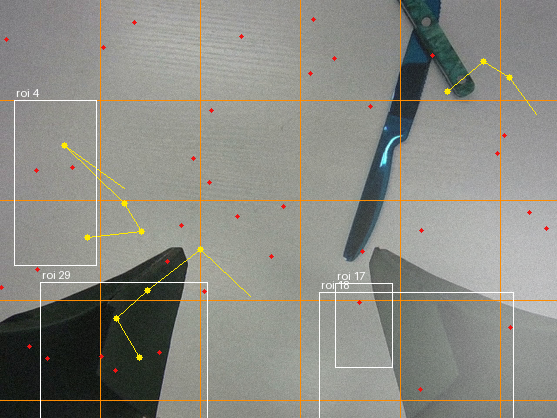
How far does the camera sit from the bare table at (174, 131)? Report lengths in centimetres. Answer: 27.8 cm
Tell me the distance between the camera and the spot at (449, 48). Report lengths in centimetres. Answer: 23.0 cm
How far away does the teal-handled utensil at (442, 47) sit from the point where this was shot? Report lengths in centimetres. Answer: 23.1 cm
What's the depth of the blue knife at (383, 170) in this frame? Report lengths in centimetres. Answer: 25.7 cm
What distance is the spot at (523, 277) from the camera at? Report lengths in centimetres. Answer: 25.8 cm
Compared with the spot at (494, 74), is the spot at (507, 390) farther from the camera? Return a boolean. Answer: False
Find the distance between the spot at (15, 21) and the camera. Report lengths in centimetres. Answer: 28.2 cm
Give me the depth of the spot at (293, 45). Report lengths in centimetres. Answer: 25.4 cm
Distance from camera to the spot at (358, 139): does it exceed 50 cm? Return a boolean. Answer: False
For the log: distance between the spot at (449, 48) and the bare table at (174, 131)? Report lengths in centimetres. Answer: 21.1 cm
